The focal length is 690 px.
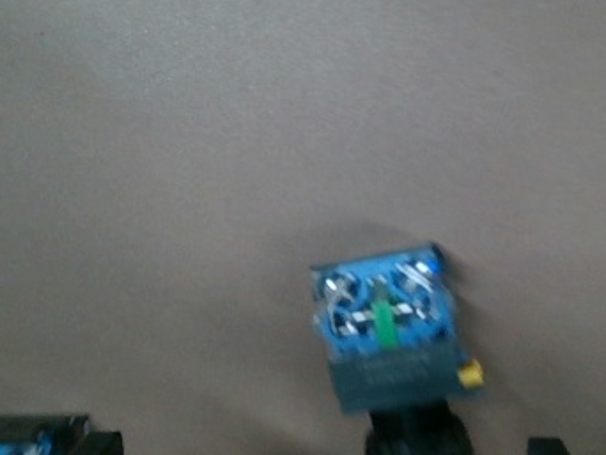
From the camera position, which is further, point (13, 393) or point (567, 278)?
point (13, 393)

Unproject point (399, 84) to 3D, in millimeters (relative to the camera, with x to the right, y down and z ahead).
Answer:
(29, -43, 201)

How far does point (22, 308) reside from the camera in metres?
0.23

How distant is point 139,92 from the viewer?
21.8cm

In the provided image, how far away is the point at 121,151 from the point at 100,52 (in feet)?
0.10

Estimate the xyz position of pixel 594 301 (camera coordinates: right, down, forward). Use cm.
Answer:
(8.4, 2.2, 19.1)

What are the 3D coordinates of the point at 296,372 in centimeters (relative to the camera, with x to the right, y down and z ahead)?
(-0.1, 4.4, 21.1)

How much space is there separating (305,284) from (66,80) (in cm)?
9.9

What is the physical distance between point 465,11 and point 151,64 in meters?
0.10

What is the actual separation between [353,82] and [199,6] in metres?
0.05

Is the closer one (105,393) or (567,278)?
(567,278)

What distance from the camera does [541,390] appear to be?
0.20 meters

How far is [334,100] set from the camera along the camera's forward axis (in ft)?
0.67

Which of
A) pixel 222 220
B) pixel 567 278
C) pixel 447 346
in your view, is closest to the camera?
pixel 447 346

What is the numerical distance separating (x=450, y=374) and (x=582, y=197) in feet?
0.22

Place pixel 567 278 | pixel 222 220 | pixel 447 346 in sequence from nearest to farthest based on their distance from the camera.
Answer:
pixel 447 346, pixel 567 278, pixel 222 220

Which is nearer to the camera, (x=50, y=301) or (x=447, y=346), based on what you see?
(x=447, y=346)

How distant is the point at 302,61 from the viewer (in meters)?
0.21

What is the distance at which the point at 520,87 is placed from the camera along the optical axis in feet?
0.64

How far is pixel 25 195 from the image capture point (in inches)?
8.92

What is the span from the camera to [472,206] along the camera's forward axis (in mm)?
198

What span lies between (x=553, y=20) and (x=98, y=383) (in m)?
0.18

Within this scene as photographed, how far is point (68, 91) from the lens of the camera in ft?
0.73
